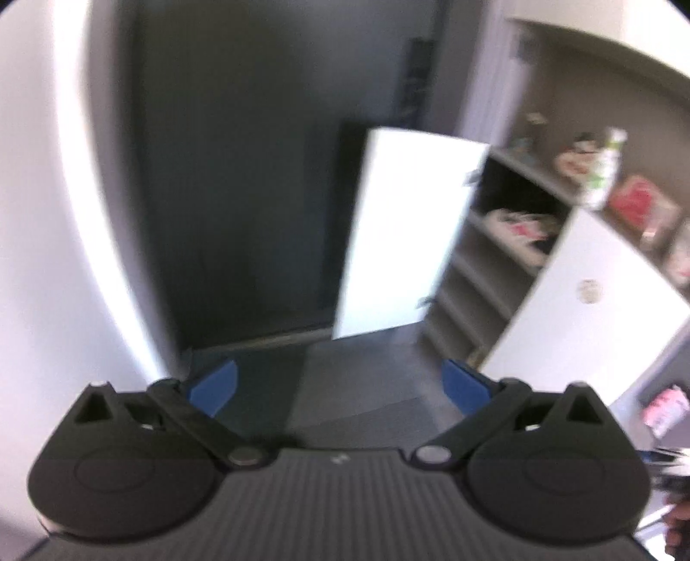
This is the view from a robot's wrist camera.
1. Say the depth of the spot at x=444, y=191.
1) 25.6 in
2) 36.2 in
2
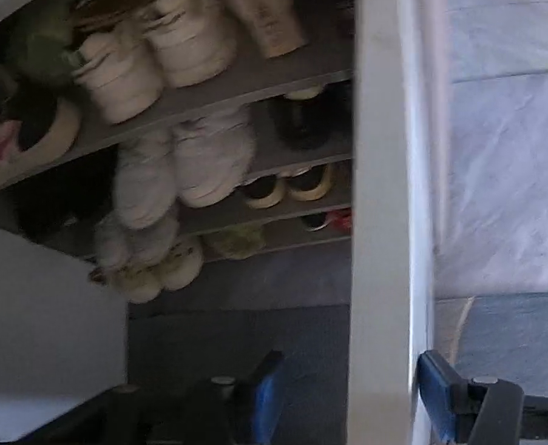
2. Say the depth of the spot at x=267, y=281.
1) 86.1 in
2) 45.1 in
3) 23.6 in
2
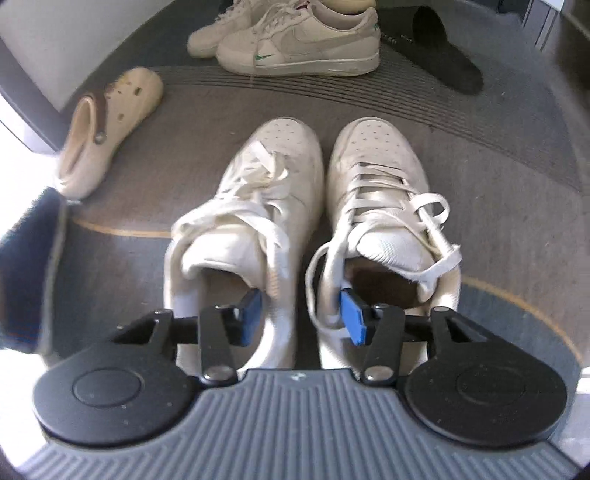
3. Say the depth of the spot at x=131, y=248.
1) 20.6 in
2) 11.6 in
2
